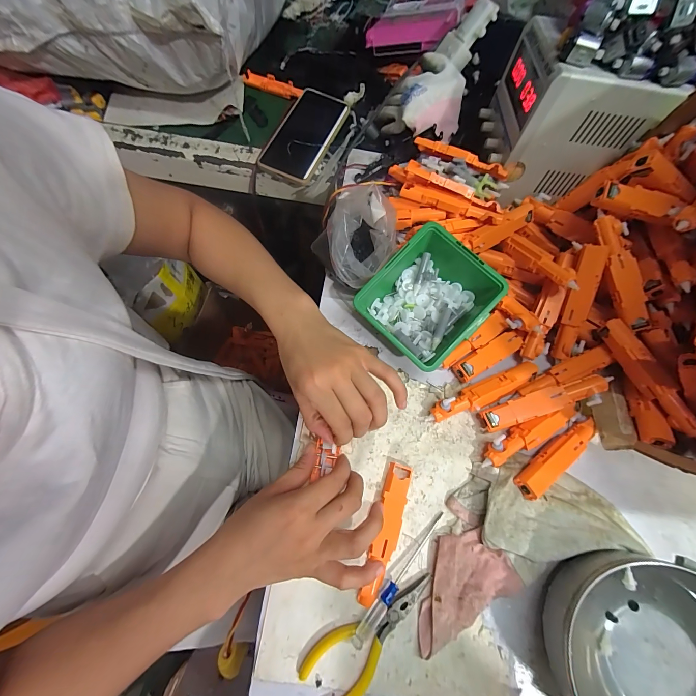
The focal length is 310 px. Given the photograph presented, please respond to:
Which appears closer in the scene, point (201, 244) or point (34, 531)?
point (34, 531)

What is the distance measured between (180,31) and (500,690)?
72.5 cm

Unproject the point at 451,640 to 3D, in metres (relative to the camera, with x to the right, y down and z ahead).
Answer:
(0.089, 0.252, 0.268)

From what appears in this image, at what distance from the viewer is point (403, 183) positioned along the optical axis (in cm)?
37.9

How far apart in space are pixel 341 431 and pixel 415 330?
0.148 metres

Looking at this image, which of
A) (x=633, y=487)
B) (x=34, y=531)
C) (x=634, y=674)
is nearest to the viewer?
(x=34, y=531)

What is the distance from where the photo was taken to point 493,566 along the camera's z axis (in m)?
0.278

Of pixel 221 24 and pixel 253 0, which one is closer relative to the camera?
pixel 221 24

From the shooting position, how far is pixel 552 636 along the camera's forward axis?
25.8 centimetres

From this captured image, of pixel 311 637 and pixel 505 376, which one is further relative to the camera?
pixel 505 376

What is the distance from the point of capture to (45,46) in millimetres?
390

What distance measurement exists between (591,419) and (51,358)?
46.3cm

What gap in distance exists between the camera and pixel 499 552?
0.279m

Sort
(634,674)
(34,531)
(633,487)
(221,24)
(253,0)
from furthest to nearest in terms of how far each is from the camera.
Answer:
(253,0), (221,24), (633,487), (634,674), (34,531)

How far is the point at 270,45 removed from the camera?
54.2cm

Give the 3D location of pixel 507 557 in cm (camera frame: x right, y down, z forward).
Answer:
(14.2, 18.6, 27.7)

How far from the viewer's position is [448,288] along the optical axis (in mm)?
346

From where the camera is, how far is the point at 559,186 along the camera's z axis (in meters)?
0.365

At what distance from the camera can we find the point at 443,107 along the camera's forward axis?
0.398 m

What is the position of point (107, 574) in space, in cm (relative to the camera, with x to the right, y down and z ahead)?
(-21.6, 20.2, 27.9)

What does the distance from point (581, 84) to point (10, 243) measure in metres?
0.457

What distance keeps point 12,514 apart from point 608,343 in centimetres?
49.7

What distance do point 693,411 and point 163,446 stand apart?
0.503 meters
